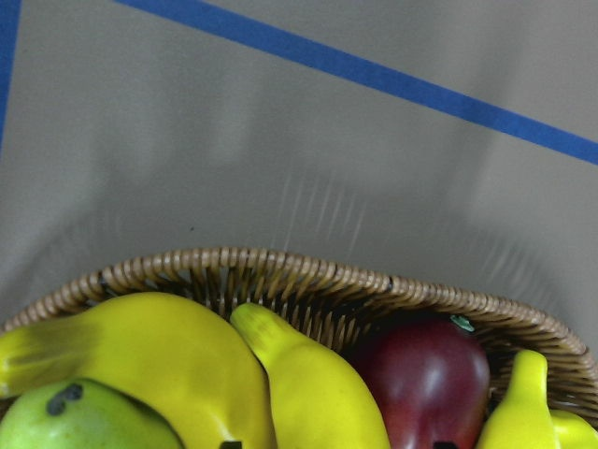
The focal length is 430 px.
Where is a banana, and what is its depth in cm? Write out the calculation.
Pixel: (161, 348)
Edge pixels: (21, 327), (269, 396)
Apparent size = √((269 - 21)² + (396 - 327)²) = 257 px
Real size ≈ 8.0 cm
Depth = focal length × real size / apparent size = 430 × 8.0 / 257 = 13.4 cm
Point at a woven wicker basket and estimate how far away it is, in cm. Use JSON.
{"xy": [333, 301], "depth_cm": 19.2}
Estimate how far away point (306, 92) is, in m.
0.180
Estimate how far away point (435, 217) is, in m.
0.209
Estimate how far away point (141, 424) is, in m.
0.130
